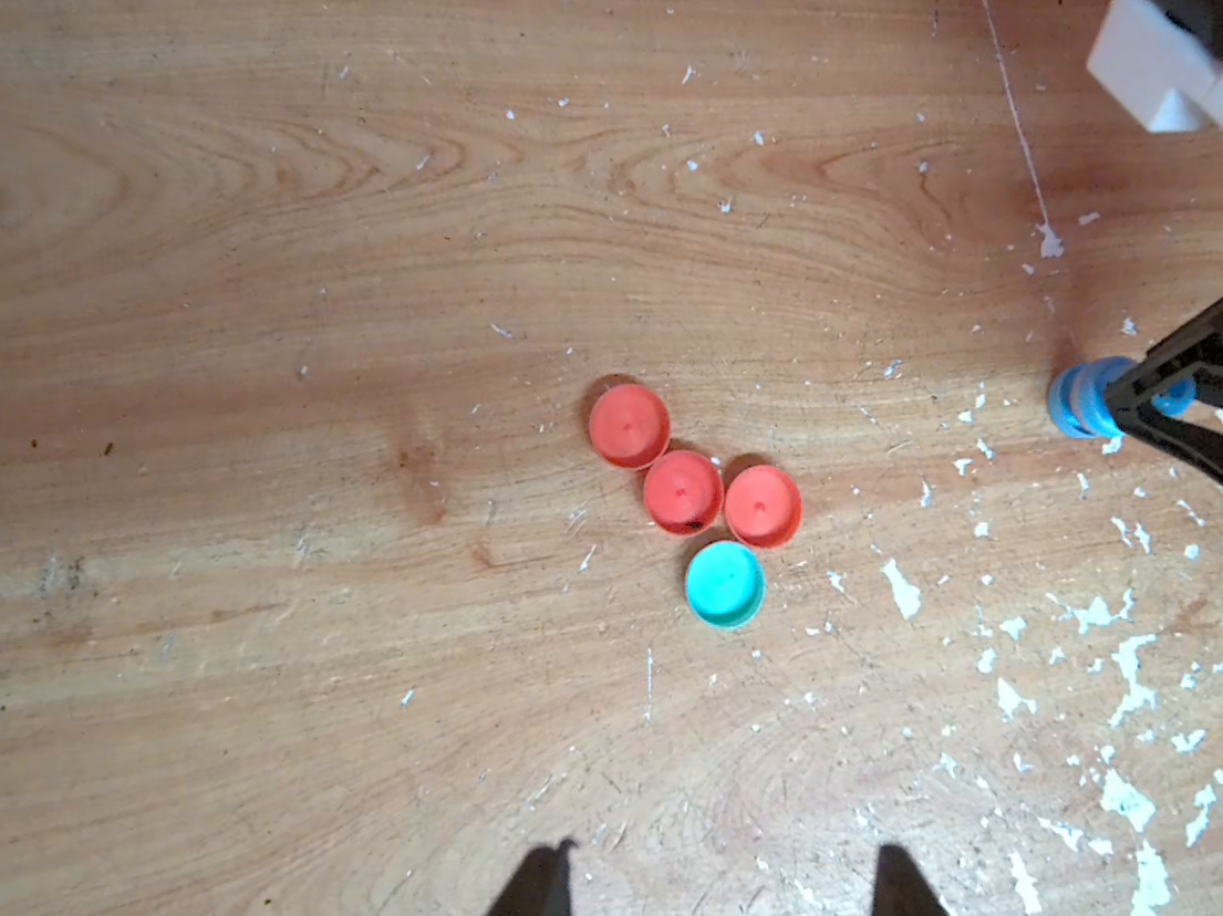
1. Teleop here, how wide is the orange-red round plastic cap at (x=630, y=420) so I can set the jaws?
About 2.7cm.
